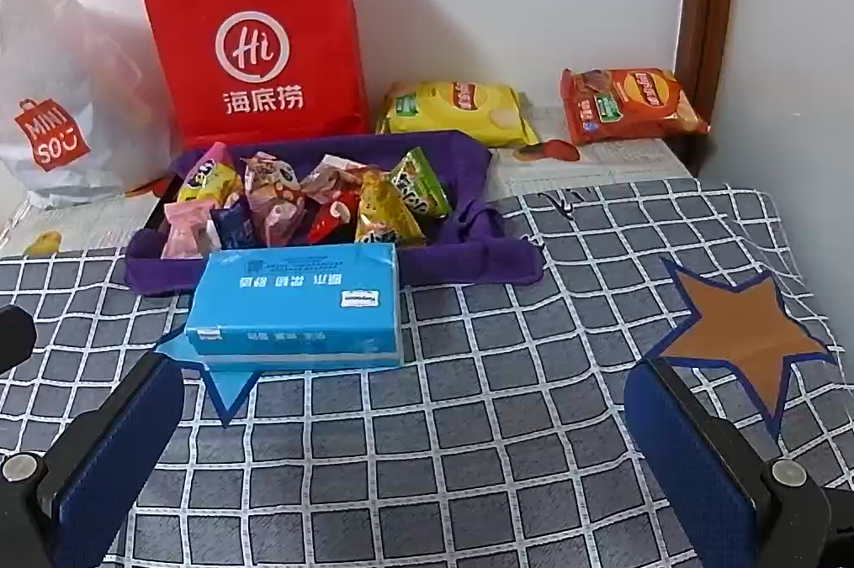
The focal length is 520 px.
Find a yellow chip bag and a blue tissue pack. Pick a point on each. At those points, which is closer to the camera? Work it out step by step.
Yellow chip bag: at (485, 113), depth: about 61.7 cm
Blue tissue pack: at (317, 307), depth: about 35.5 cm
Comparison: 35.5 < 61.7
Closer to the camera: blue tissue pack
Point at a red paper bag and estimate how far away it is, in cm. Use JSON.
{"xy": [251, 18], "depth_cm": 51.1}
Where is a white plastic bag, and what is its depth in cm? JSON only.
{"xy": [65, 106], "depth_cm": 49.9}
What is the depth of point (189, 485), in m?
0.295
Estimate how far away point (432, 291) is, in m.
0.439
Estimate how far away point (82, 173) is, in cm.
55.8
